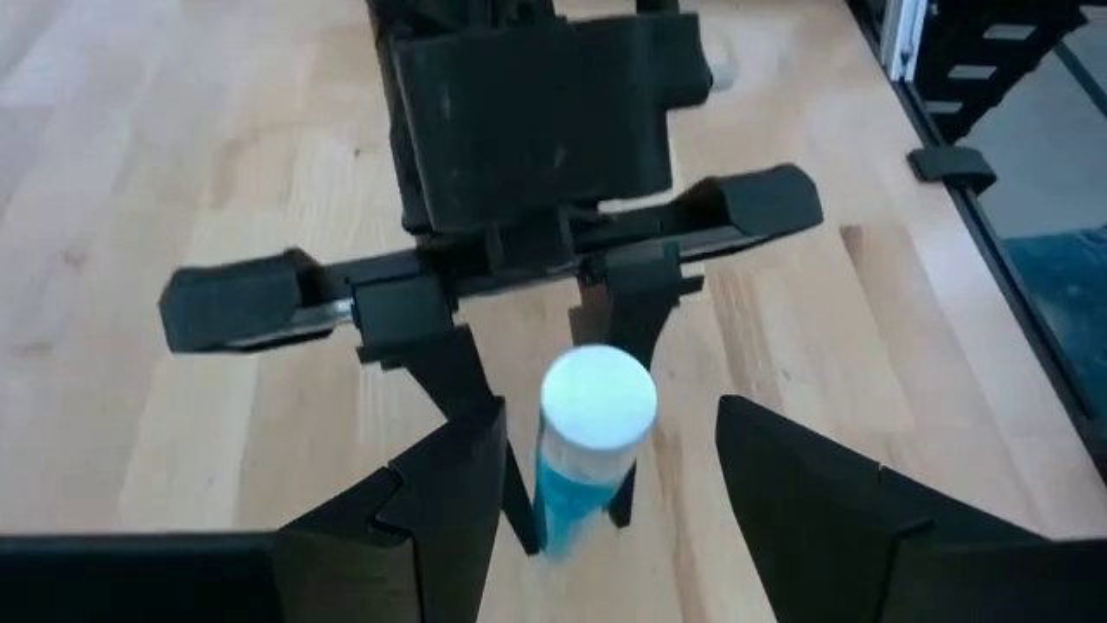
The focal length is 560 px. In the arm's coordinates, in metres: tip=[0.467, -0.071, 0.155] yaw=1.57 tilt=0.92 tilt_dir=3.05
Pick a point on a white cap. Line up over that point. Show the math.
White cap: pixel (601, 393)
Where the gripper would land: (609, 414)
Error right in the picture ~ -0.003 m
Error up in the picture ~ 0.003 m
Picture right, in the arm's axes = (cos(yaw), sin(yaw)) = (cos(1.57), sin(1.57)) = (0.001, 1.000)
Picture up, in the arm's axes = (-sin(yaw), cos(yaw)) = (-1.000, 0.001)
Move = error right * picture right + error up * picture up = -0.003 * (0.001, 1.000) + 0.003 * (-1.000, 0.001) = (-0.003, -0.003) m
Goal = tip + move = (0.467, -0.071) + (-0.003, -0.003) = (0.464, -0.074) m
Length of the move = sqrt((-0.003)**2 + (-0.003)**2) = 0.004 m
Lined up before the move (within 0.02 m)? 0.004 < 0.02, so yes
